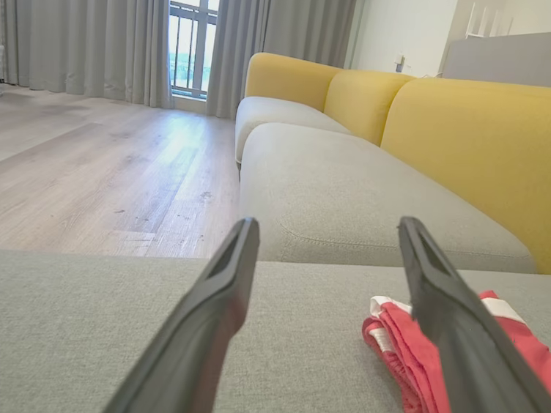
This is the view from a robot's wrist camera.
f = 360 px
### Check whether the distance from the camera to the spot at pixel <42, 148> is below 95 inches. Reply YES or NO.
YES

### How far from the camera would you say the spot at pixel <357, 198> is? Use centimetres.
I'd say 70.2 centimetres.

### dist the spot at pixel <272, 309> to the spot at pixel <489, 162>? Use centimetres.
Approximately 83.0 centimetres.

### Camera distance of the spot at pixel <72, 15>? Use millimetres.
About 3159 millimetres from the camera.

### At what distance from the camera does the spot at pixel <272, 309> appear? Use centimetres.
Approximately 32.2 centimetres.

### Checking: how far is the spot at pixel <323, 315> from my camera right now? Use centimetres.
31.7 centimetres from the camera.

